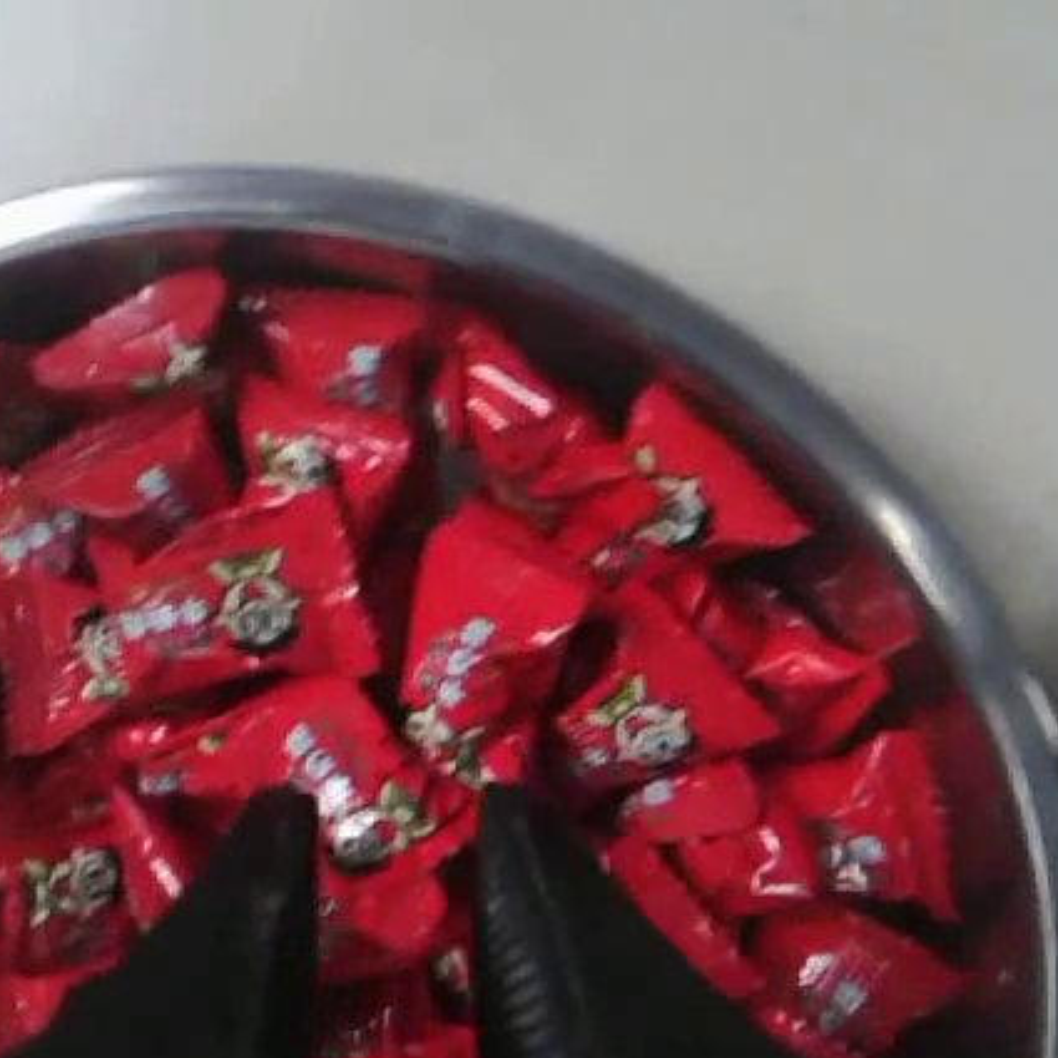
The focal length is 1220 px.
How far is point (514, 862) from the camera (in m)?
0.10
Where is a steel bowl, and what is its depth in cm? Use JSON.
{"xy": [13, 272], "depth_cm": 17.9}
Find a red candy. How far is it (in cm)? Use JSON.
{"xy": [860, 982], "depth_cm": 18.6}
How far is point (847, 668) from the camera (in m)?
0.18
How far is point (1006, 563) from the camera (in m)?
0.20
